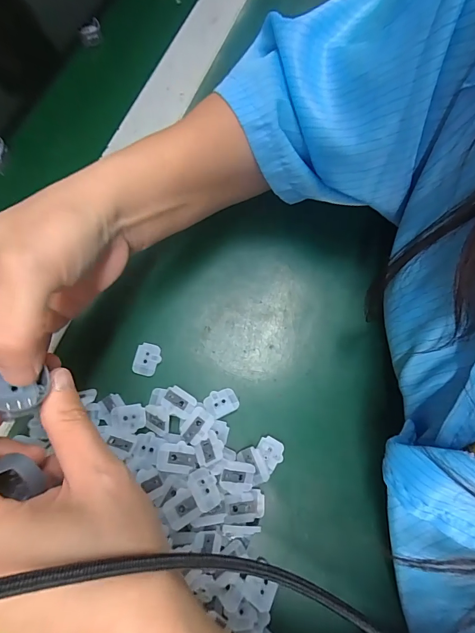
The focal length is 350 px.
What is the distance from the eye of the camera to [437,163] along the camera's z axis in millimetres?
193

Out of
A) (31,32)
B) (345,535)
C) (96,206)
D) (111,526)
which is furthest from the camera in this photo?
(31,32)

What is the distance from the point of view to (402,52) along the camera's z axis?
186 millimetres

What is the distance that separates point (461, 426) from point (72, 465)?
0.563 ft

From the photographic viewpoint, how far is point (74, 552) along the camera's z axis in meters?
0.114

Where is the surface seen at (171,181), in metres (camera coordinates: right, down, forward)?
(-0.037, -0.075, 0.196)

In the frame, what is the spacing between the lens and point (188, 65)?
351 millimetres

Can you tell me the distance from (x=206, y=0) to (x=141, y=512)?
482 millimetres

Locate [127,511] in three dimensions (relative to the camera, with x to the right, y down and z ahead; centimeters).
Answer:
(-4.2, 7.5, 13.4)

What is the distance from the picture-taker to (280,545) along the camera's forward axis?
8.39 inches

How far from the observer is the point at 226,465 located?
207 millimetres

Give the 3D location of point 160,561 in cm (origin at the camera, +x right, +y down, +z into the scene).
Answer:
(-2.9, 9.2, 13.1)

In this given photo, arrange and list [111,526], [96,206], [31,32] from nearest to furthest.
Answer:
[111,526] < [96,206] < [31,32]

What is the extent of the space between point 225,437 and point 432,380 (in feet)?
0.411

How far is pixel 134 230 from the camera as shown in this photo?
0.634 feet

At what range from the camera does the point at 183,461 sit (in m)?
0.205

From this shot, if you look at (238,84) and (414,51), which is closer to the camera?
(414,51)

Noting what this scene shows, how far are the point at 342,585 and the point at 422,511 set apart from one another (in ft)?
0.272

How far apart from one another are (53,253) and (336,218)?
20.8 cm

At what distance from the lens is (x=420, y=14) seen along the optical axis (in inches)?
7.07

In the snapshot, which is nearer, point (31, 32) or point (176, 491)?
point (176, 491)

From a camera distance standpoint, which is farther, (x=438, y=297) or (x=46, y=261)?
(x=438, y=297)

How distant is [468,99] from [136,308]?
229 mm
